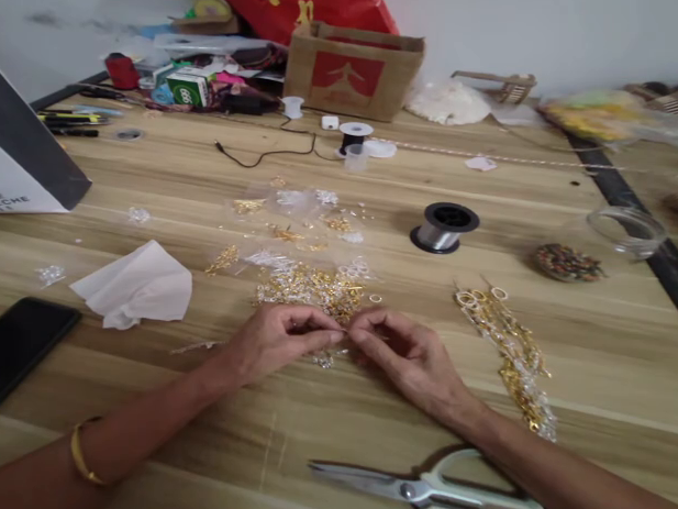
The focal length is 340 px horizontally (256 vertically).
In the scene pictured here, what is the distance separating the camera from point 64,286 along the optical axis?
374 mm

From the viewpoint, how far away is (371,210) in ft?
1.727

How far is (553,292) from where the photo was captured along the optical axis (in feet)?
1.541

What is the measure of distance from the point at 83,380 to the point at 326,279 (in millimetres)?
281

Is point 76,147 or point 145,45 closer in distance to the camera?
point 76,147

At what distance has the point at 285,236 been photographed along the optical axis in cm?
46.5

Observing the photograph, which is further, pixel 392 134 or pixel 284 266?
pixel 392 134

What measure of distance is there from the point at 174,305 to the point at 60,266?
0.582 ft

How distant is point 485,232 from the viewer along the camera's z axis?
0.538 meters

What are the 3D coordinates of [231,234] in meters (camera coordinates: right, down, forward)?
(-0.148, -0.037, 0.454)

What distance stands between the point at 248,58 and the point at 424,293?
2.567 ft

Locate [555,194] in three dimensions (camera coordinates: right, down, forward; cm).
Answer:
(36.4, -13.8, 62.5)

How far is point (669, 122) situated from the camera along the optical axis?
0.719 meters

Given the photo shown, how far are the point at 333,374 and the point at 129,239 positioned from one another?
0.336 m

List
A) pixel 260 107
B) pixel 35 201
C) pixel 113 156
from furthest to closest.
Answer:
pixel 260 107, pixel 113 156, pixel 35 201

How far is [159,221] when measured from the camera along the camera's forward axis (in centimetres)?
45.3

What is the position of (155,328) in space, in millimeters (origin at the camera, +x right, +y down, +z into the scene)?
(-198, 106, 358)

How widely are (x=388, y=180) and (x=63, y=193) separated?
20.04 inches

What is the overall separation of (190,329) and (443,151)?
602 millimetres

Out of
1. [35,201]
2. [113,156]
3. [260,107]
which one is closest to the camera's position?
[35,201]

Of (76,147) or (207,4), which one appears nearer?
(76,147)

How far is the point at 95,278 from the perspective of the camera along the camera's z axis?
0.383 metres

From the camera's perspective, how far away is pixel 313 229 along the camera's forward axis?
1.577 ft
